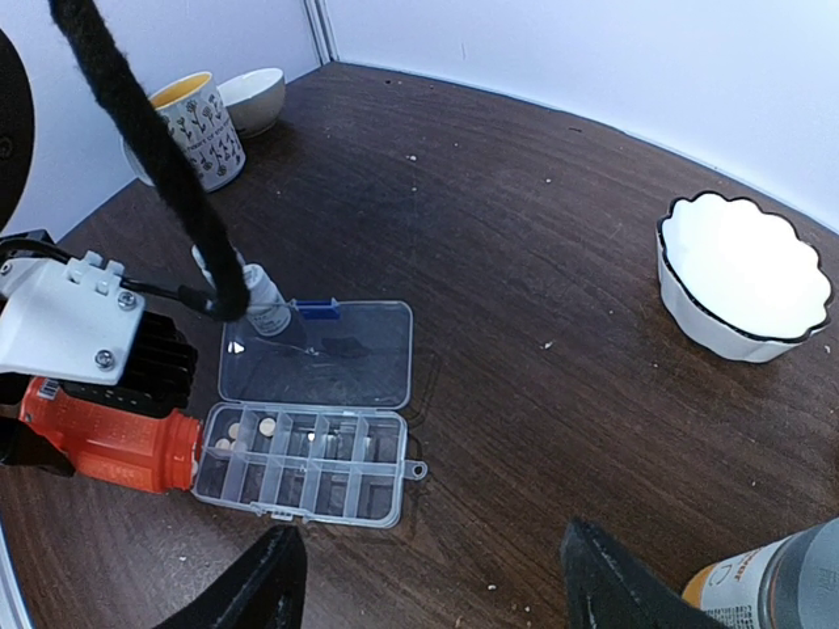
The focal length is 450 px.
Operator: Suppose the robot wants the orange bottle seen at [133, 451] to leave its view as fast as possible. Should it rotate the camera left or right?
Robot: right
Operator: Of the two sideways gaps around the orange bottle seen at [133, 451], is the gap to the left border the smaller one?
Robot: yes
